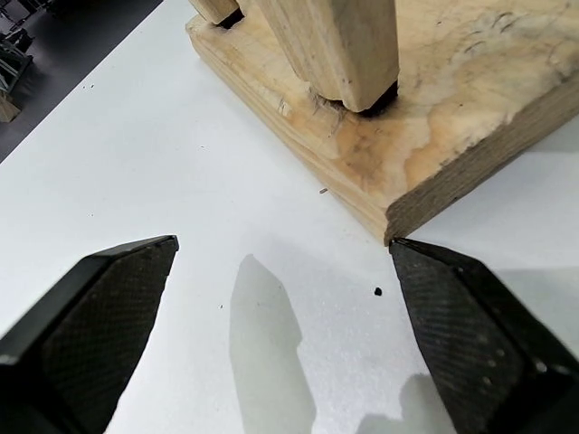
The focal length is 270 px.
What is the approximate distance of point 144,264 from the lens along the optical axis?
81 millimetres

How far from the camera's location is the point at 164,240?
0.096 m

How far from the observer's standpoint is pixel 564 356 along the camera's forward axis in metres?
0.063

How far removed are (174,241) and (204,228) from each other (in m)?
0.046

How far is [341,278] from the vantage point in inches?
4.21

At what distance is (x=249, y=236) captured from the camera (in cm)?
13.3

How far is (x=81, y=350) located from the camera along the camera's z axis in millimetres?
72

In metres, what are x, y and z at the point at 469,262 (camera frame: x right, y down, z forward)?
(0.047, 0.008, 0.072)

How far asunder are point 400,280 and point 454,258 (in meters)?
0.021

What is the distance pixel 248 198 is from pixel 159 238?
0.182 ft

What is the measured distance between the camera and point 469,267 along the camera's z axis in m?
0.070

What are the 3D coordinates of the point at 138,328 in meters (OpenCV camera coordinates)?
(-0.042, 0.028, 0.078)

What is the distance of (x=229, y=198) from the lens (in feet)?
0.482

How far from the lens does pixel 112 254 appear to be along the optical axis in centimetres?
7.3

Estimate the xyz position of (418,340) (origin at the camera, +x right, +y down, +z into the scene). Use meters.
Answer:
(0.040, 0.034, 0.085)
